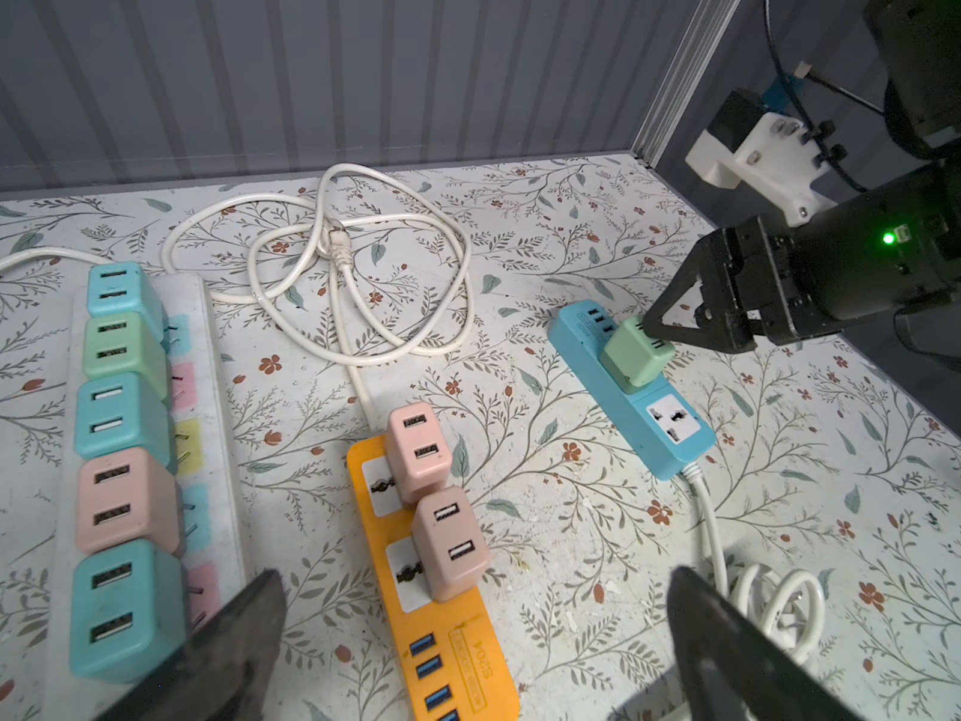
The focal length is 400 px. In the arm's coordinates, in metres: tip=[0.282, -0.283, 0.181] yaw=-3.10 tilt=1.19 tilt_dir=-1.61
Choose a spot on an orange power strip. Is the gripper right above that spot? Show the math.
Orange power strip: pixel (460, 684)
Going straight down, the gripper lands at: (419, 663)
Gap right in the image ≈ 0.021 m
Gap up in the image ≈ -0.007 m
Image right, in the arm's axes = (cos(yaw), sin(yaw)) = (cos(-3.10), sin(-3.10)) = (-0.999, -0.042)
Image up, in the arm's axes = (-sin(yaw), cos(yaw)) = (0.042, -0.999)
Move = gap right × image right + gap up × image up = 0.021 × (-0.999, -0.042) + (-0.007) × (0.042, -0.999) = (-0.021, 0.006) m
Target = tip + move = (0.282, -0.283) + (-0.021, 0.006) = (0.261, -0.277) m
Length of the move = √((-0.021)² + 0.006²) = 0.022 m
Lined up (within 0.02 m)? 0.022 ≥ 0.02, so no
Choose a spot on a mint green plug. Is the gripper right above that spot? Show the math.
Mint green plug: pixel (636, 356)
Going straight down, the gripper lands at: (419, 663)
Gap right in the image ≈ 0.146 m
Gap up in the image ≈ 0.178 m
Image right, in the arm's axes = (cos(yaw), sin(yaw)) = (cos(-3.10), sin(-3.10)) = (-0.999, -0.042)
Image up, in the arm's axes = (-sin(yaw), cos(yaw)) = (0.042, -0.999)
Move = gap right × image right + gap up × image up = 0.146 × (-0.999, -0.042) + 0.178 × (0.042, -0.999) = (-0.138, -0.184) m
Target = tip + move = (0.282, -0.283) + (-0.138, -0.184) = (0.144, -0.467) m
Length of the move = √((-0.138)² + (-0.184)²) = 0.230 m
Lined up (within 0.02 m)? 0.230 ≥ 0.02, so no
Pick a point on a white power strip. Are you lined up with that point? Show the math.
White power strip: pixel (212, 564)
Going straight down, the gripper lands at: (419, 663)
Gap right in the image ≈ -0.109 m
Gap up in the image ≈ 0.037 m
Image right, in the arm's axes = (cos(yaw), sin(yaw)) = (cos(-3.10), sin(-3.10)) = (-0.999, -0.042)
Image up, in the arm's axes = (-sin(yaw), cos(yaw)) = (0.042, -0.999)
Move = gap right × image right + gap up × image up = -0.109 × (-0.999, -0.042) + 0.037 × (0.042, -0.999) = (0.110, -0.032) m
Target = tip + move = (0.282, -0.283) + (0.110, -0.032) = (0.392, -0.315) m
Length of the move = √(0.110² + (-0.032)²) = 0.115 m
Lined up (within 0.02 m)? 0.115 ≥ 0.02, so no
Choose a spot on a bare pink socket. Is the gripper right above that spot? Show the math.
Bare pink socket: pixel (128, 491)
Going straight down, the gripper lands at: (419, 663)
Gap right in the image ≈ -0.136 m
Gap up in the image ≈ 0.051 m
Image right, in the arm's axes = (cos(yaw), sin(yaw)) = (cos(-3.10), sin(-3.10)) = (-0.999, -0.042)
Image up, in the arm's axes = (-sin(yaw), cos(yaw)) = (0.042, -0.999)
Move = gap right × image right + gap up × image up = -0.136 × (-0.999, -0.042) + 0.051 × (0.042, -0.999) = (0.138, -0.045) m
Target = tip + move = (0.282, -0.283) + (0.138, -0.045) = (0.420, -0.328) m
Length of the move = √(0.138² + (-0.045)²) = 0.145 m
Lined up (within 0.02 m)? 0.145 ≥ 0.02, so no
